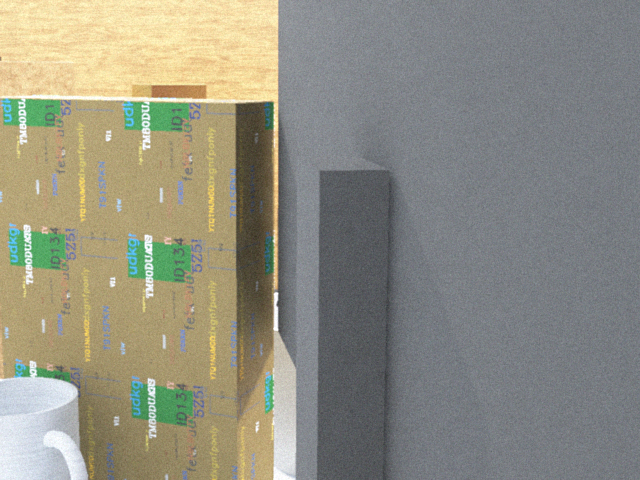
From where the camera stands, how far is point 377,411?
1.186 feet

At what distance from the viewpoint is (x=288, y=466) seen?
2.538ft

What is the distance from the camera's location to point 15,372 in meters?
0.724

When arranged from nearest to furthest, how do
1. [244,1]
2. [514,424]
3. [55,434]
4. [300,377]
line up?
[514,424] < [300,377] < [55,434] < [244,1]

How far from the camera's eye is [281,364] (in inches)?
30.01

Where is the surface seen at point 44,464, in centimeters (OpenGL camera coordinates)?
(-17.6, -14.4, -62.8)

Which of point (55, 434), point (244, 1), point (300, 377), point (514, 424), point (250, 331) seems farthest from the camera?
point (244, 1)

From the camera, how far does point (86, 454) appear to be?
2.330 feet

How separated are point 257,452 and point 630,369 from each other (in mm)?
539

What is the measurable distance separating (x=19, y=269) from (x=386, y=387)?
0.421 meters

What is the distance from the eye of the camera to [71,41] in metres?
4.447

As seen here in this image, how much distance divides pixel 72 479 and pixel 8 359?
152mm

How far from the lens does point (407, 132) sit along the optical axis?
327 mm

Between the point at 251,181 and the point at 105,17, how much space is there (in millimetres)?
3950

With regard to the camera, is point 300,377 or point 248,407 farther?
point 248,407

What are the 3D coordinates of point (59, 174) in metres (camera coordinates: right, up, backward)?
(-0.181, 0.045, -0.681)

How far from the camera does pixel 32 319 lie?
71.0 centimetres

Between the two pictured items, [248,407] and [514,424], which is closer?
[514,424]

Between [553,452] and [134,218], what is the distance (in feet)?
1.603

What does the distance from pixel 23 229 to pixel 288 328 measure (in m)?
0.212

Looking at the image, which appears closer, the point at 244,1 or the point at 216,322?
the point at 216,322

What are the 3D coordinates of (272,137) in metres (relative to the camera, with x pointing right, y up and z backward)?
(-0.033, 0.071, -0.675)

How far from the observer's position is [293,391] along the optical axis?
758 millimetres
